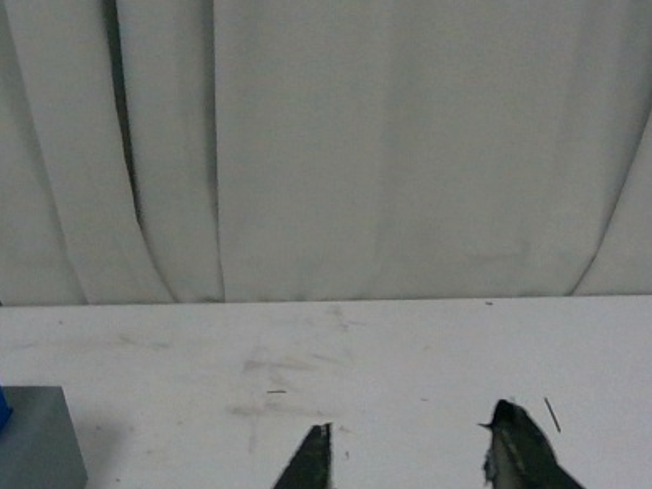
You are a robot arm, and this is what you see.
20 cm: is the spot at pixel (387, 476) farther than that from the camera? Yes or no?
yes
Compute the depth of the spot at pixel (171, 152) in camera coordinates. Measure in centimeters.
52.2 cm
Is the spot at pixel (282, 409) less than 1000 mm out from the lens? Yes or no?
yes
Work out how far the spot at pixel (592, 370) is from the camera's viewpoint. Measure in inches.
20.8 in
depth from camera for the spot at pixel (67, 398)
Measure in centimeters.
50.2 cm
